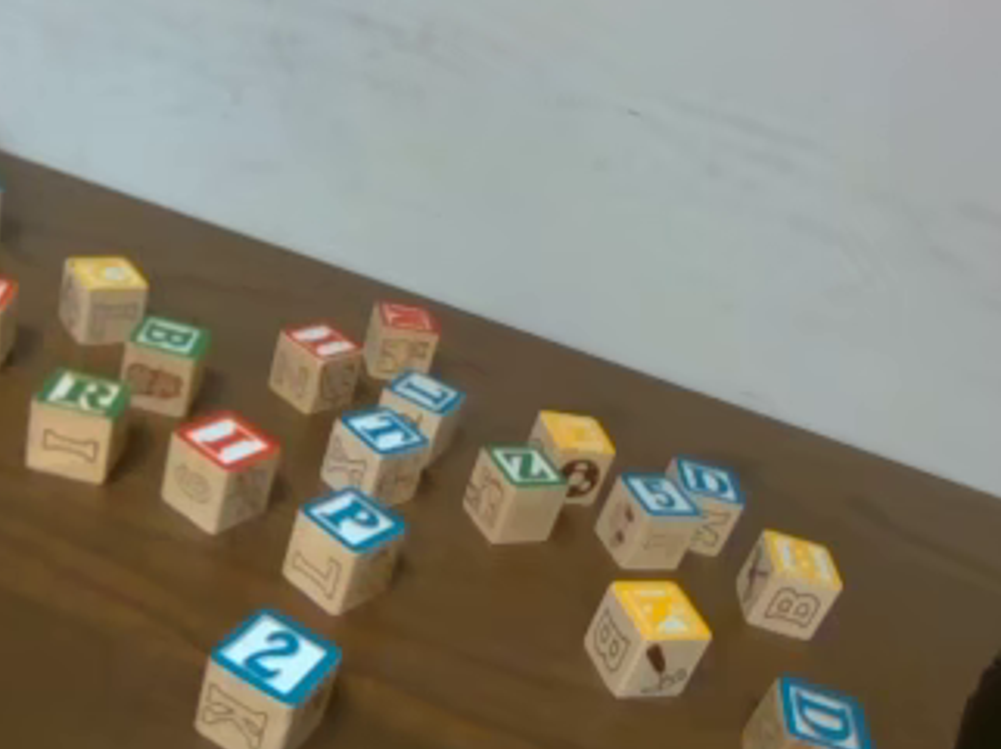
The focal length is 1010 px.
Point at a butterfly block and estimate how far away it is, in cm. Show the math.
Position in the image: (225, 458)
Opposite edges: (201, 526), (237, 417)
Size in the image = √((237 − 201)² + (526 − 417)²) = 115 px
Actual size ≈ 4.3 cm
Depth = focal length × actual size ÷ size in the image = 1010 × 4.3 ÷ 115 = 37.8 cm
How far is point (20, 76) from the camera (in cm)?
60.7
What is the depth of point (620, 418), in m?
0.56
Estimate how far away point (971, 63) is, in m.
0.51
